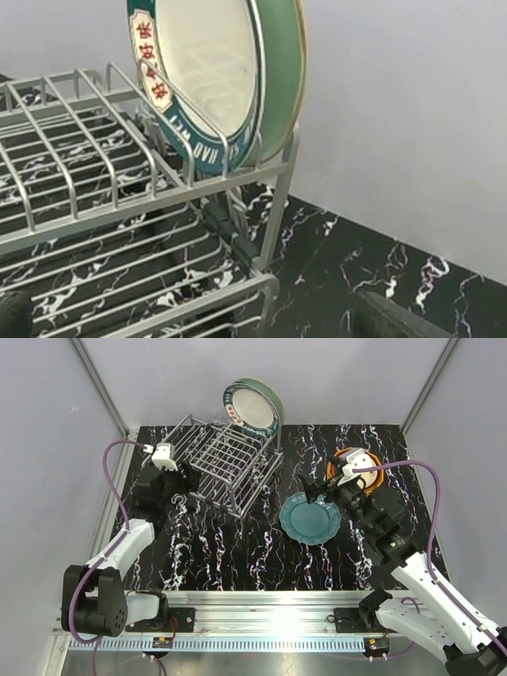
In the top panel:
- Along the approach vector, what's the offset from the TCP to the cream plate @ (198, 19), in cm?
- Approx. 31.3 centimetres.
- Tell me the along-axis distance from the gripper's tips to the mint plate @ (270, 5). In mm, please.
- Roughly 254 millimetres.
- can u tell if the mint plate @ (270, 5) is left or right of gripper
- Confirmed: right.
